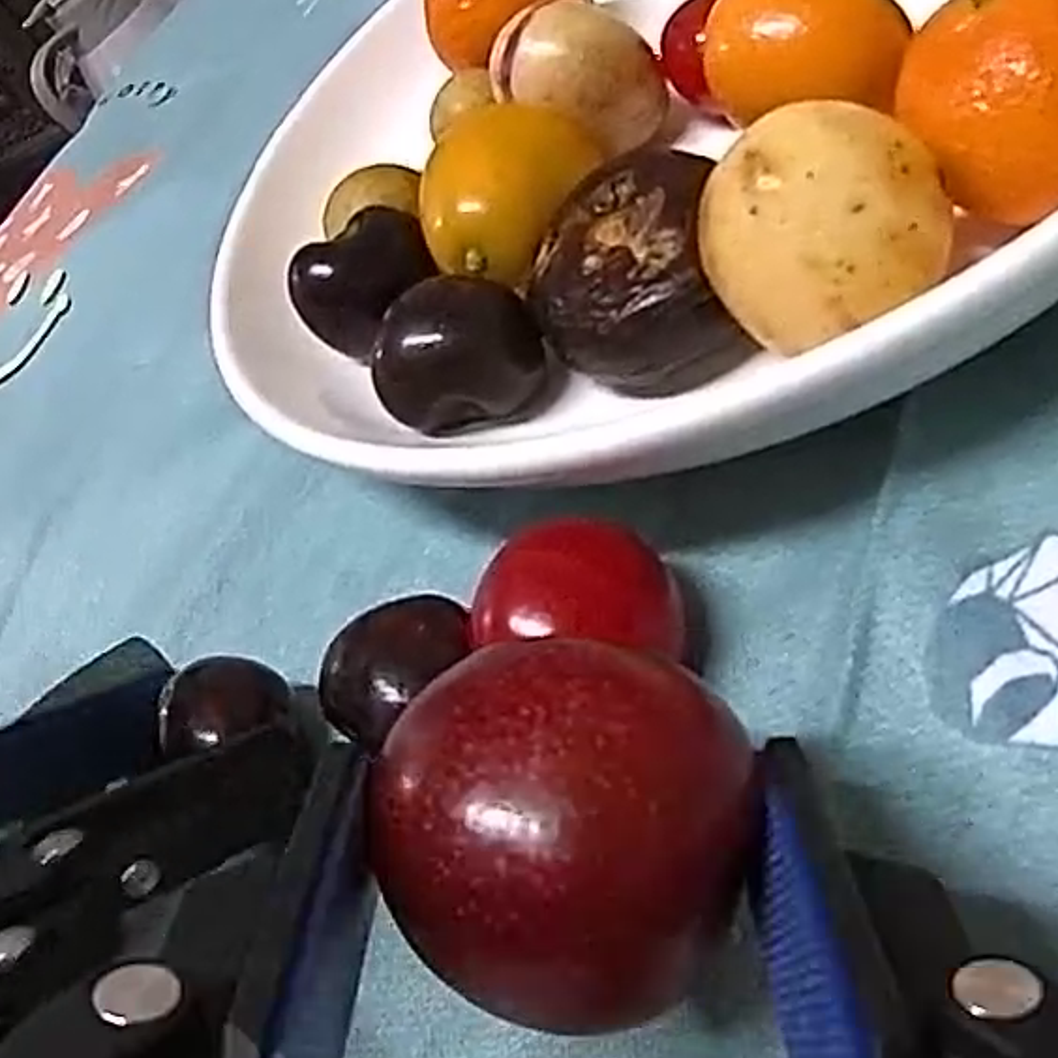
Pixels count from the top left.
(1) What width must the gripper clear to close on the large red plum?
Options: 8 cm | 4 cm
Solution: 4 cm
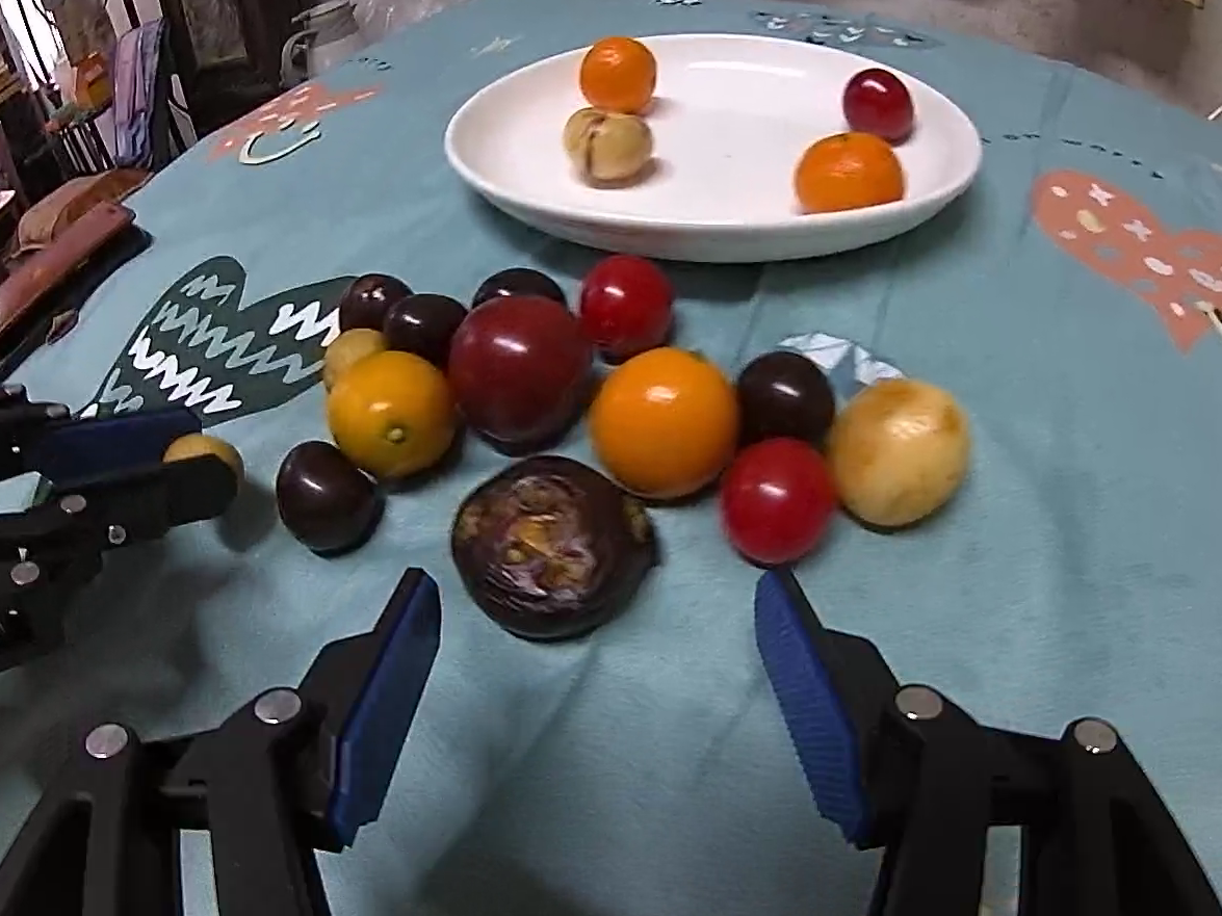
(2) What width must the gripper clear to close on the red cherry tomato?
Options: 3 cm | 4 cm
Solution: 3 cm
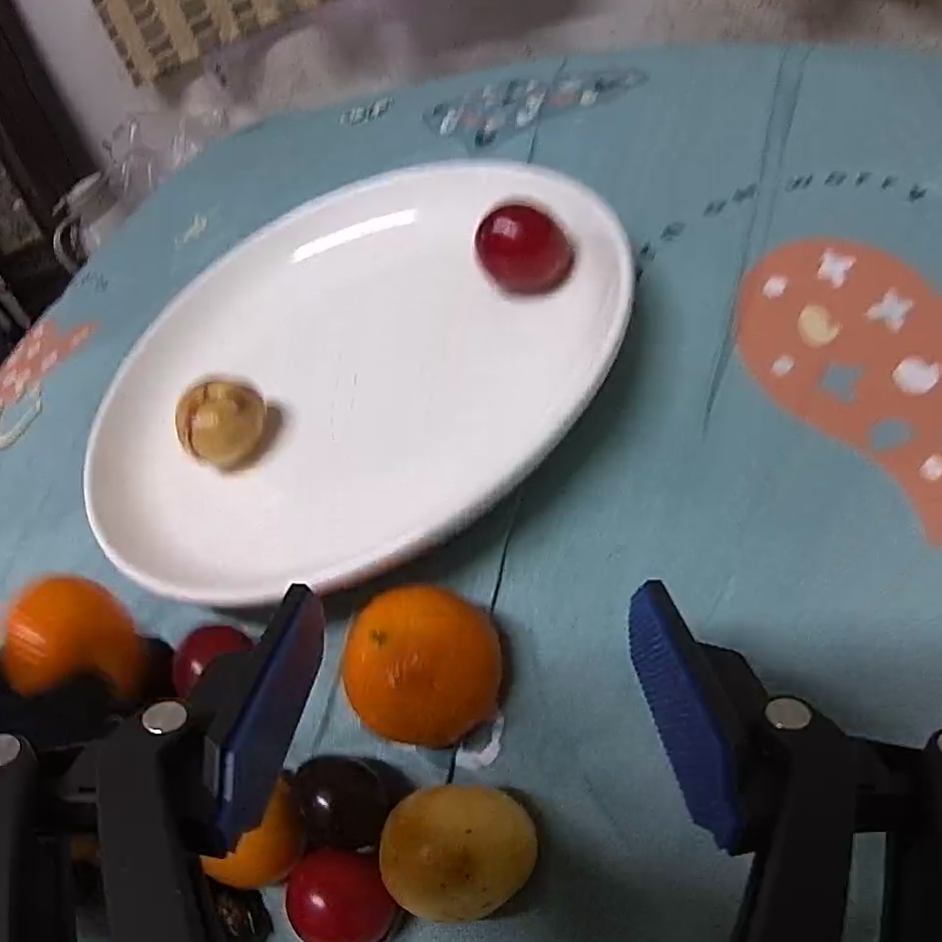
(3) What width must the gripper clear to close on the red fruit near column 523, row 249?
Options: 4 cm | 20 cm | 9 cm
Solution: 4 cm
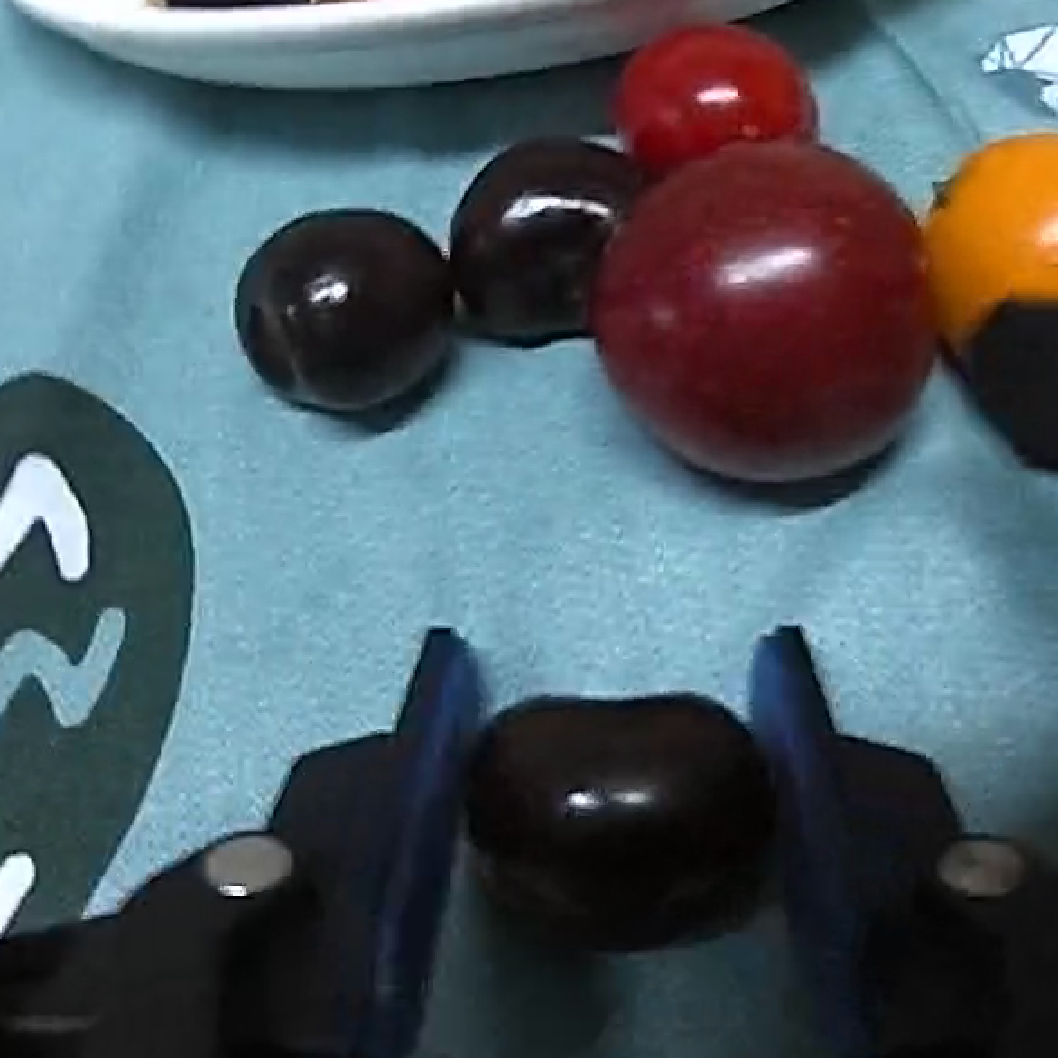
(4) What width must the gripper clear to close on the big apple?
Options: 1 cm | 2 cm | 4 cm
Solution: 4 cm
